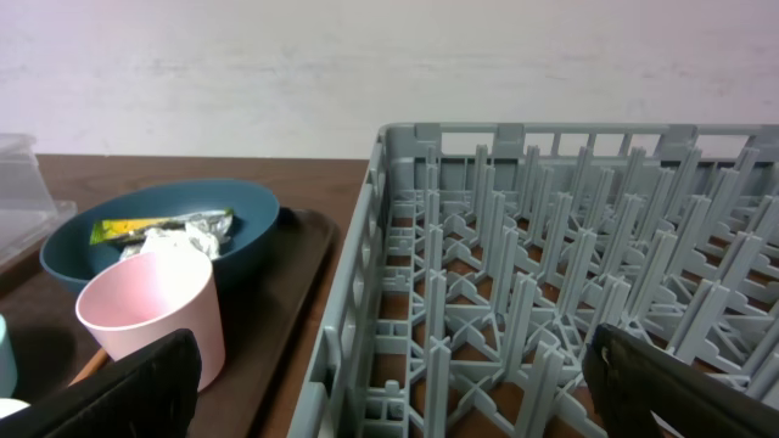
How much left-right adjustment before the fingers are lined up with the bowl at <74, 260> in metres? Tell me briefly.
Maybe 0.287 m left.

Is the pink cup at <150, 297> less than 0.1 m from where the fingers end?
No

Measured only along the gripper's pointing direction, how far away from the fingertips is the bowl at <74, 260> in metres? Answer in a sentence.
That'd be 0.236 m.

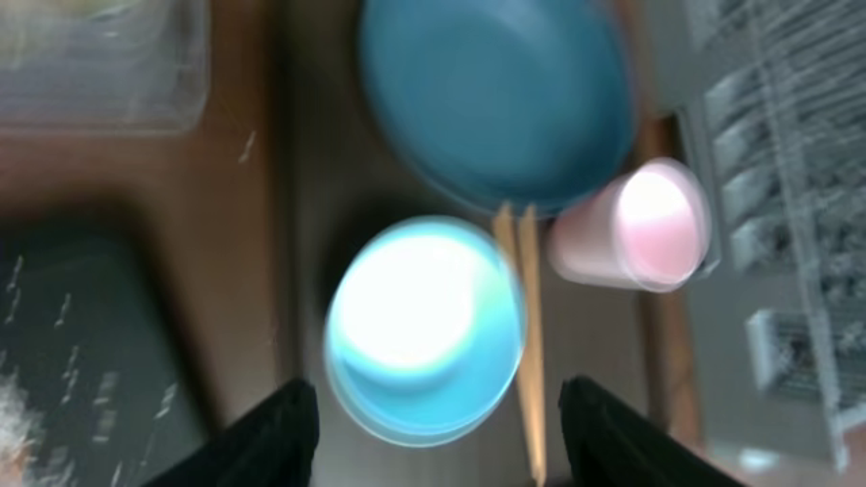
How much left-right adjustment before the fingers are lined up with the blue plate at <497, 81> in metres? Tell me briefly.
Maybe 0.048 m right.

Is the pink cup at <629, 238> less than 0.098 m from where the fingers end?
No

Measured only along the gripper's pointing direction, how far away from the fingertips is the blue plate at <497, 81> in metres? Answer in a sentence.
That'd be 0.292 m.

